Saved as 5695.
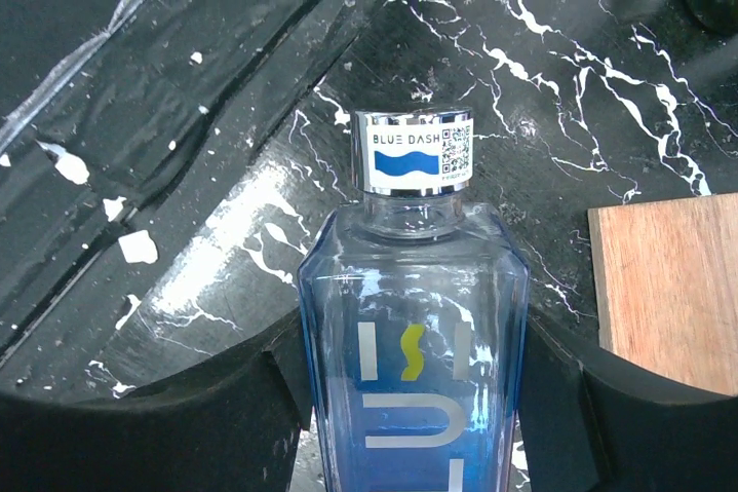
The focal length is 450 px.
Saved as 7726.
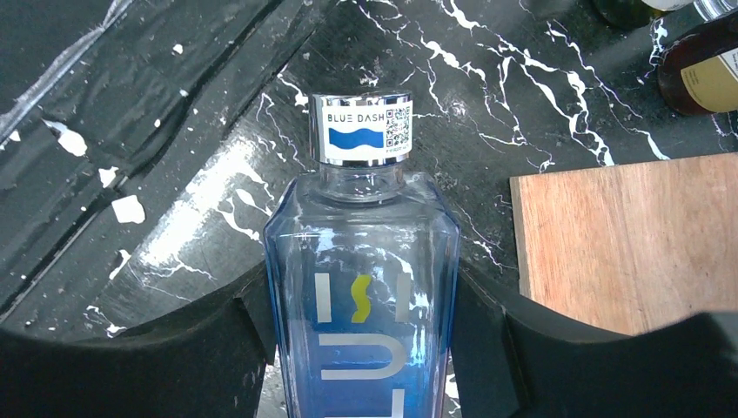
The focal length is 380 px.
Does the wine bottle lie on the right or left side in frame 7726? right
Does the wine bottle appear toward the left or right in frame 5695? right
